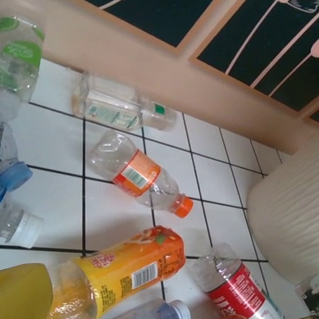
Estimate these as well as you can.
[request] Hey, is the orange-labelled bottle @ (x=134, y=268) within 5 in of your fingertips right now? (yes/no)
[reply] No
